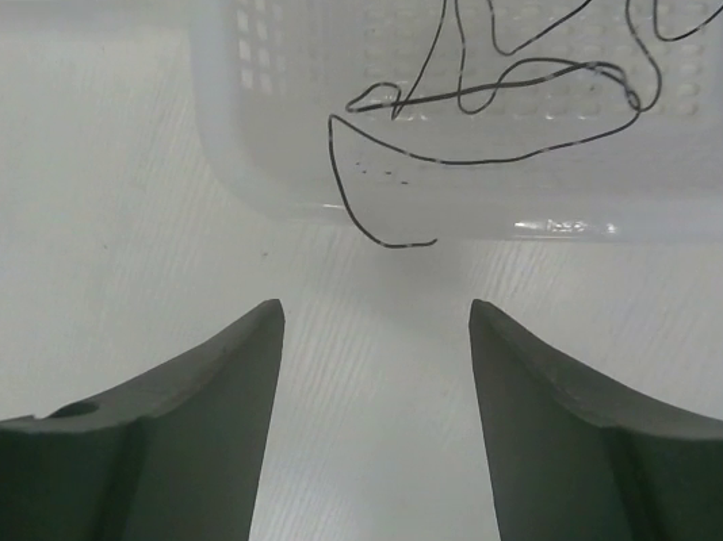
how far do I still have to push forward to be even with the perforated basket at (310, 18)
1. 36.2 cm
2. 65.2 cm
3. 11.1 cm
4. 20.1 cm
4. 20.1 cm

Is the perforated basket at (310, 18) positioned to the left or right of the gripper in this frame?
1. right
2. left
2. left

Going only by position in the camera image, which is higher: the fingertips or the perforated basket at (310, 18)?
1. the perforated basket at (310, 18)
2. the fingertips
1. the perforated basket at (310, 18)

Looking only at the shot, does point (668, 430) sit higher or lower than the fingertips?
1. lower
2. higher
1. lower

